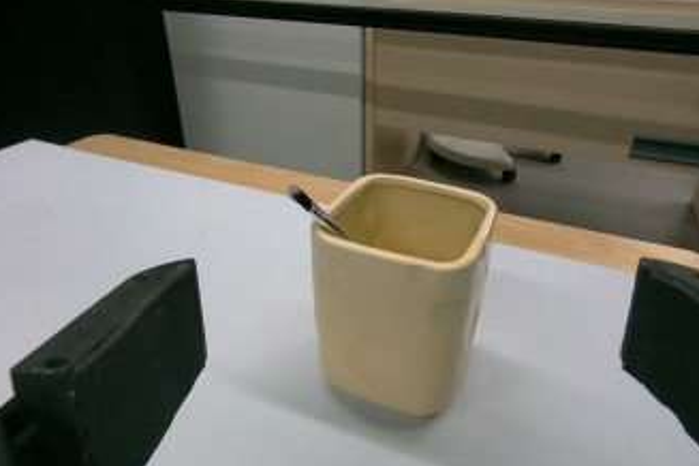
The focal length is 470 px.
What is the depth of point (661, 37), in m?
0.87
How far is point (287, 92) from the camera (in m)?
1.60
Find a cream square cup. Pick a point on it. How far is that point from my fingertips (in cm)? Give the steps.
Where the fingertips would meet: pixel (410, 274), depth ≈ 11.2 cm
Cream square cup: pixel (400, 274), depth ≈ 20.5 cm
Ahead = object depth - fingertip depth = 20.5 - 11.2 = 9.3 cm
Right of the fingertips ≈ 0.3 cm
Down from the fingertips ≈ 0.6 cm
Distance = √(ahead² + right² + down²) = √(9.3² + 0.3² + 0.6²) = 9.3 cm
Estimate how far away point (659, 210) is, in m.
1.73
